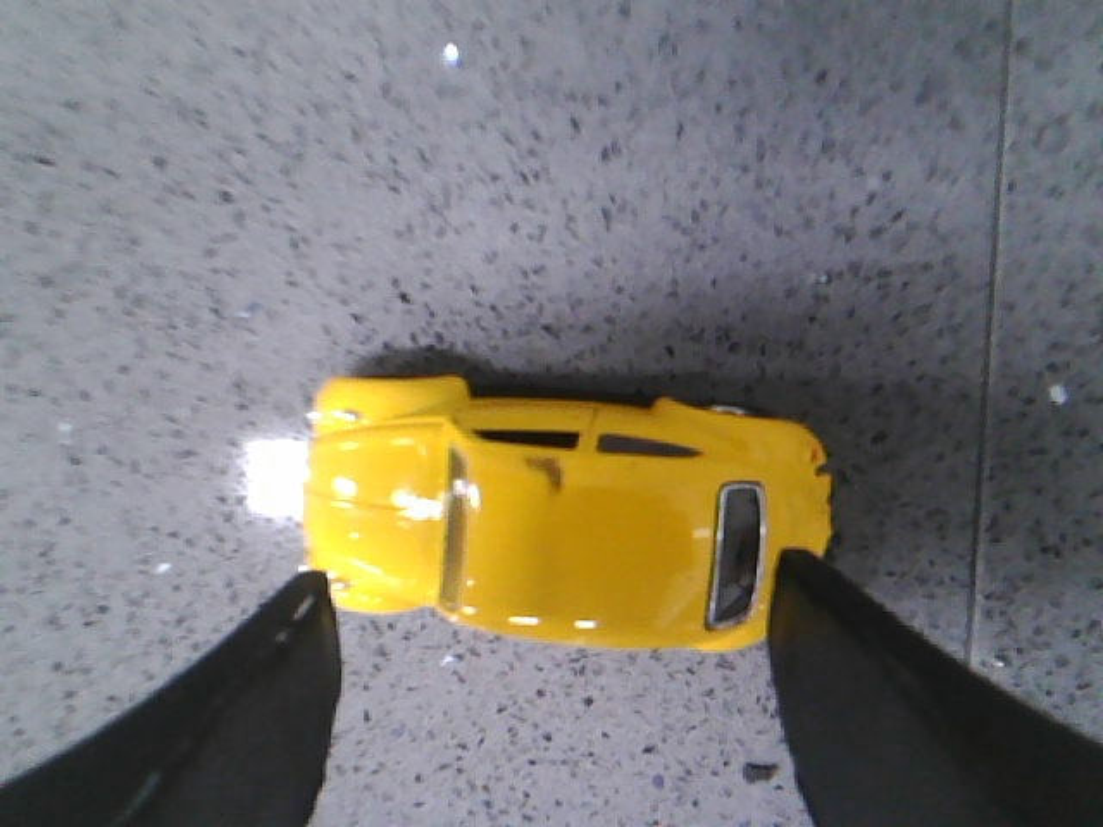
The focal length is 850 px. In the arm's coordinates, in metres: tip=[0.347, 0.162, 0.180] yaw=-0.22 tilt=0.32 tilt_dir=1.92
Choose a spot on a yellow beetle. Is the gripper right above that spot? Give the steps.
Yellow beetle: pixel (583, 524)
Spot straight below the gripper: (596, 563)
Error right in the image ~ -0.002 m
Error up in the image ~ 0.007 m
Image right, in the arm's axes = (cos(yaw), sin(yaw)) = (cos(-0.22), sin(-0.22)) = (0.976, -0.218)
Image up, in the arm's axes = (-sin(yaw), cos(yaw)) = (0.218, 0.976)
Move = error right * image right + error up * image up = -0.002 * (0.976, -0.218) + 0.007 * (0.218, 0.976) = (0.000, 0.007) m
New position = tip + move = (0.347, 0.162) + (0.000, 0.007) = (0.347, 0.169) m
Length of the move = sqrt(0.000**2 + 0.007**2) = 0.007 m
Lined up (within 0.02 m)? 0.007 < 0.02, so yes
